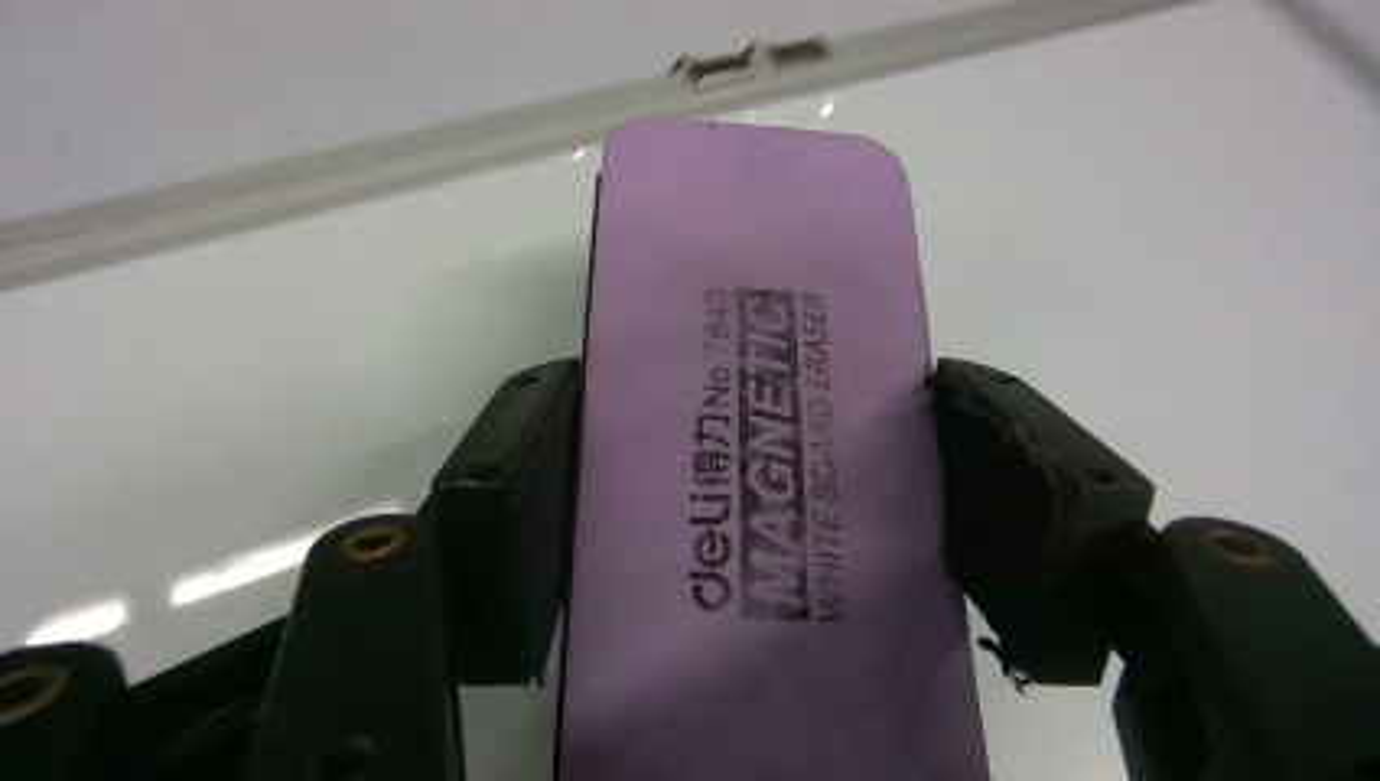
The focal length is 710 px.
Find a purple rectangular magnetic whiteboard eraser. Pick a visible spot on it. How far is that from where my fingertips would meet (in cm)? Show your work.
Where the fingertips would meet: at (750, 438), depth: about 11.4 cm
Purple rectangular magnetic whiteboard eraser: at (769, 658), depth: about 7.7 cm
Ahead = object depth - fingertip depth = 7.7 - 11.4 = -3.7 cm
Right of the fingertips: about -0.1 cm
Down from the fingertips: about 2.2 cm
Total distance = sqrt(ahead^2 + right^2 + down^2) = sqrt((-3.7)^2 + (-0.1)^2 + 2.2^2) = 4.3 cm
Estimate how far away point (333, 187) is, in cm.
16.9
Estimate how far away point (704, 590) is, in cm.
7.9
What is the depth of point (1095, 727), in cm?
13.5
